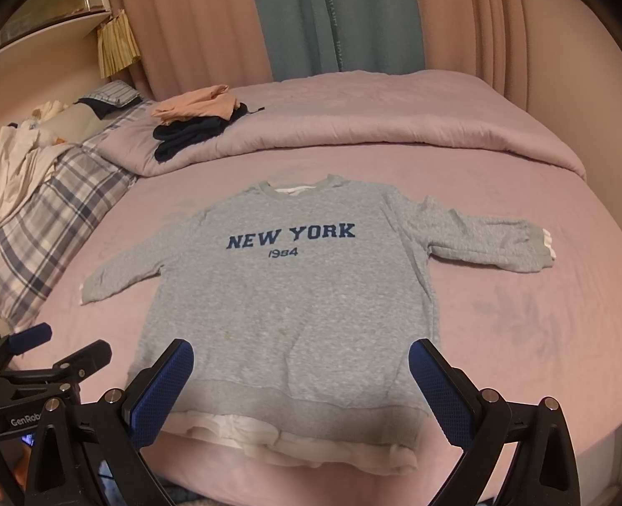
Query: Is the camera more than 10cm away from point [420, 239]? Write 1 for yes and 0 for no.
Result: 1
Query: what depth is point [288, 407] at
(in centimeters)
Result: Roughly 22.9cm
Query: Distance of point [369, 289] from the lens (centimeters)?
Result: Roughly 30.9cm
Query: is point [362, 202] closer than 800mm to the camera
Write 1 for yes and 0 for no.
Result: 1
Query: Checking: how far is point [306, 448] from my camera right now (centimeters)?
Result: Roughly 19.4cm
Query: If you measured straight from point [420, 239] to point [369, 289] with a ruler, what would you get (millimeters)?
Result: Roughly 101mm
